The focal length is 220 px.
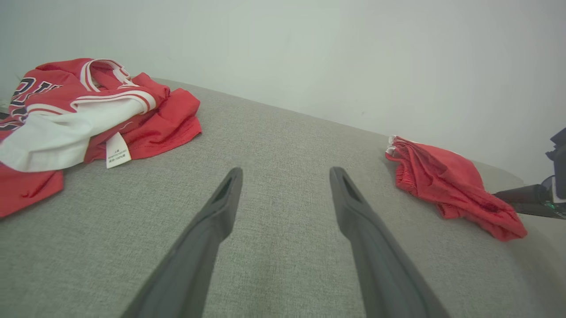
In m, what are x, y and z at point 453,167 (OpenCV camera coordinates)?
(0.238, -0.001, 0.295)

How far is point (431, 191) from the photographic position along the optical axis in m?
0.27

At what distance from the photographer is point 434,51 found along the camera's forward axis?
1.792 ft

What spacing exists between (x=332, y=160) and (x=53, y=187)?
0.31m

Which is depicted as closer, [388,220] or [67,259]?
[67,259]

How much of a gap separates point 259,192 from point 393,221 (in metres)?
0.16

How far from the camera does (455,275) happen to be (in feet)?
0.71

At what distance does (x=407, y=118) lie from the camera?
0.65m

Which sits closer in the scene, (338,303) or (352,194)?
(352,194)

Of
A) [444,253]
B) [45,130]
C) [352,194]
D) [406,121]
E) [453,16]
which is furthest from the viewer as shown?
[406,121]

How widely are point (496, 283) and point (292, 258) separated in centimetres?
23.3

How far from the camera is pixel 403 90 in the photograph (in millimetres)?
603

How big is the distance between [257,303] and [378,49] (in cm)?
62.5

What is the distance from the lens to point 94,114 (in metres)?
0.20

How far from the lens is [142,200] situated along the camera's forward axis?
0.20 metres

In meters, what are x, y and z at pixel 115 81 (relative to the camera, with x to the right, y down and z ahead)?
(-0.270, -0.140, 0.335)

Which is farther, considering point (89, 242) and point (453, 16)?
point (453, 16)

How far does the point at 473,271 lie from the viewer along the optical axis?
226 millimetres

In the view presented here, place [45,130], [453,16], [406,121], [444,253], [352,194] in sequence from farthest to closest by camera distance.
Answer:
[406,121], [453,16], [444,253], [45,130], [352,194]

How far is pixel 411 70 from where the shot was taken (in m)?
0.57

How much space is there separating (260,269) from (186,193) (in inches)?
4.10

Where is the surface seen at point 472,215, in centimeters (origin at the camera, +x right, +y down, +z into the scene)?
(24.0, 6.0, 26.4)

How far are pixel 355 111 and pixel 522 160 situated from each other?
0.64 meters
